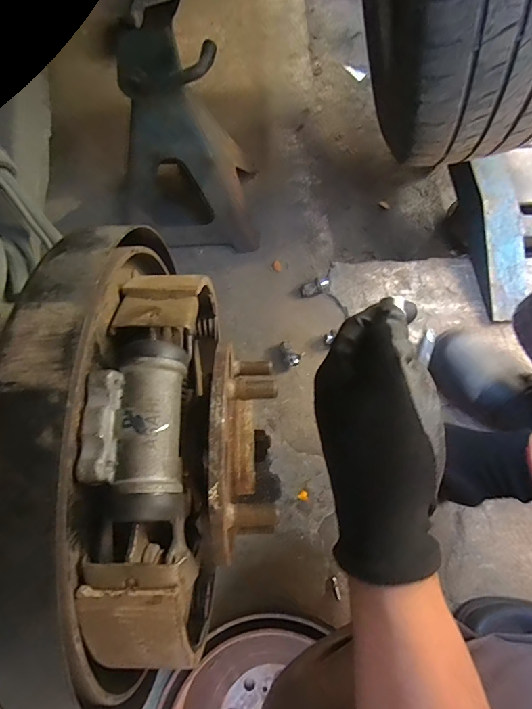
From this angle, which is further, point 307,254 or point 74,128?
point 74,128

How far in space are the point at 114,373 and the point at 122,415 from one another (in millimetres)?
19

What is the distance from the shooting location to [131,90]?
21.62 inches

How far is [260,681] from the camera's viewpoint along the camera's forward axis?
0.50 metres

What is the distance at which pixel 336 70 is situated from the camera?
1067 mm

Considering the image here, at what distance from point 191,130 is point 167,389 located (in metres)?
0.55

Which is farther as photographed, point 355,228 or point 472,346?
point 355,228

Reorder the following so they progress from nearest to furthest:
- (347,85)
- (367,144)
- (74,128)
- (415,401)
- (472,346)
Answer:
(415,401) < (472,346) < (74,128) < (367,144) < (347,85)

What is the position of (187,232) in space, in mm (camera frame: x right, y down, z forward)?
(-145, -224, 731)

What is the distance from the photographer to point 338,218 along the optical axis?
2.766 feet

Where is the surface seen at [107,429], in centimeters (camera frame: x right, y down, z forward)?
(-6.5, 3.1, 16.4)

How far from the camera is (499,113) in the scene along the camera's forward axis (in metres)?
0.44

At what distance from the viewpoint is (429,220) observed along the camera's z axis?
87.5cm

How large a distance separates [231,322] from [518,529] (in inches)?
20.61

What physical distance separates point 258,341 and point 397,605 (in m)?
0.52

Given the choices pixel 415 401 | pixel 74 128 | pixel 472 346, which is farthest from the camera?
pixel 74 128

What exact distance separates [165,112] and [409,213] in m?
0.56

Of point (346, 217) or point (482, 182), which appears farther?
point (346, 217)

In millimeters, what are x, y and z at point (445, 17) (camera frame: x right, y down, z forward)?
(155, -292, 345)

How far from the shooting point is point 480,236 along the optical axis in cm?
67.4

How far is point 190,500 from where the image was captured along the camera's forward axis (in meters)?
0.21

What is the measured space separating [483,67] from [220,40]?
0.85 metres

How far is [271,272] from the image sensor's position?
0.73 meters
